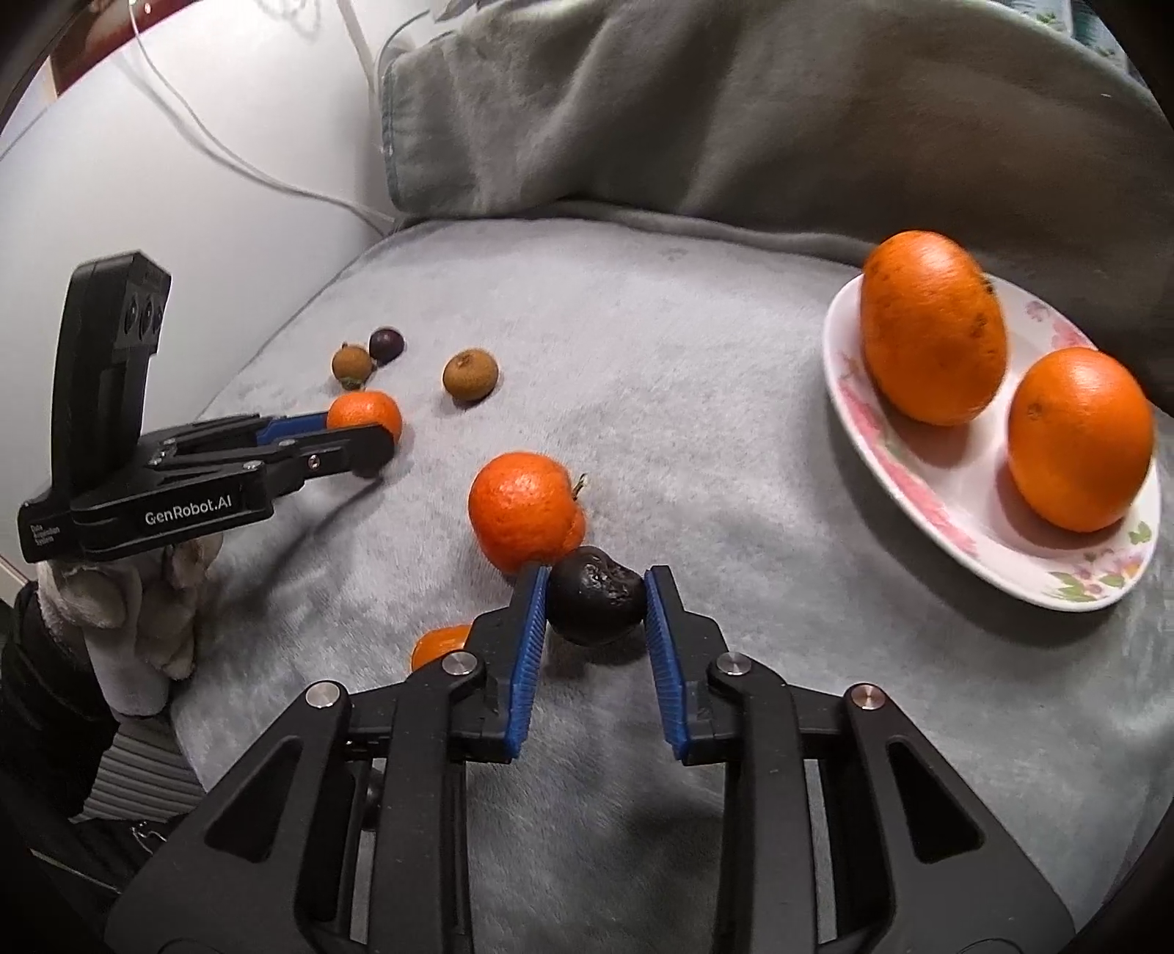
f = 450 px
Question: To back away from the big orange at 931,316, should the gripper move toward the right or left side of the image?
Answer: Left

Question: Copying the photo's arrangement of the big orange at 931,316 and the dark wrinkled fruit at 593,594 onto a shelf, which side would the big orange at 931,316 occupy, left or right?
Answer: Right

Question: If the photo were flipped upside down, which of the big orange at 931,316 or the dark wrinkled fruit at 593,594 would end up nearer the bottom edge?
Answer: The big orange

